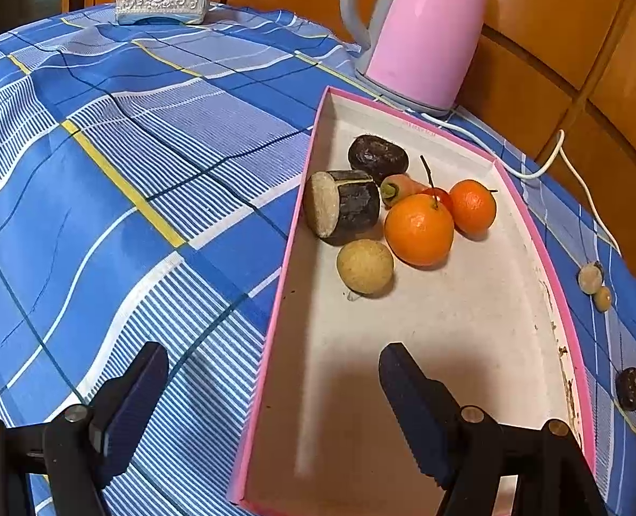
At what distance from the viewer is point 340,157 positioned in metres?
0.244

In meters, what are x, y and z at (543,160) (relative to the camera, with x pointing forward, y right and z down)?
(0.469, 0.409, -0.169)

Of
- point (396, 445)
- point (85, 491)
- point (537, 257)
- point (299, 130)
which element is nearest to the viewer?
point (85, 491)

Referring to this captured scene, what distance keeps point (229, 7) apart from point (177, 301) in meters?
0.720

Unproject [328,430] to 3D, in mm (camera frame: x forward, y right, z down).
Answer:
(117, 6, 67)

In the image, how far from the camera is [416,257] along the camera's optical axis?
0.588 feet

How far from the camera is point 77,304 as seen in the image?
0.466ft

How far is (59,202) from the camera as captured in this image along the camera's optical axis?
155mm

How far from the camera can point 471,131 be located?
0.417 metres

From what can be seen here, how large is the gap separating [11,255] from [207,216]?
0.148 meters

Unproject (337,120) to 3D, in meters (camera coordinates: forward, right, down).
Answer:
(0.287, 0.021, -0.127)

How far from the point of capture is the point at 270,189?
0.641 ft

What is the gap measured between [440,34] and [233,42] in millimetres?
289

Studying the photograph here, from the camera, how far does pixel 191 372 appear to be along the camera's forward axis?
0.127 meters

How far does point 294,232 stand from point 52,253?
0.147 m

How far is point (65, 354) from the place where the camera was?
0.138 m

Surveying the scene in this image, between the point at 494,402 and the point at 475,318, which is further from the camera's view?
the point at 475,318

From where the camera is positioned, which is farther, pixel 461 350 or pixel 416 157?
pixel 416 157

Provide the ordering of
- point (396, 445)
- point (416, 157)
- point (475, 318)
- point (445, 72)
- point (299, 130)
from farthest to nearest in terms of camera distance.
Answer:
point (445, 72) > point (416, 157) > point (299, 130) > point (475, 318) > point (396, 445)

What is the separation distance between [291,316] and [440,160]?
0.775ft

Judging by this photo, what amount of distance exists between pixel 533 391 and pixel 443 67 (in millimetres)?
360

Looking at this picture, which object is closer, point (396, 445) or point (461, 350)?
point (396, 445)

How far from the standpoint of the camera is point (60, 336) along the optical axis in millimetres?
140
